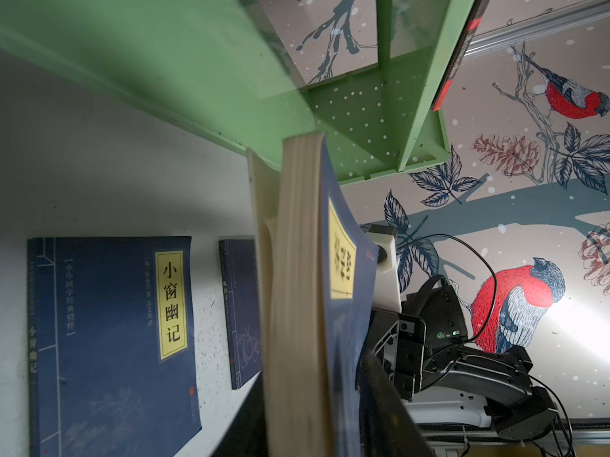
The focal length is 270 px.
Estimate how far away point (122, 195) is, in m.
0.245
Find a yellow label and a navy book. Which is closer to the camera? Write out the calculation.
Yellow label: pixel (169, 261), depth ≈ 26.5 cm
Navy book: pixel (111, 327), depth ≈ 20.6 cm
Depths: 20.6 < 26.5
Answer: navy book
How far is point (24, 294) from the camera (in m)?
0.168
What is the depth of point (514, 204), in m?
0.736
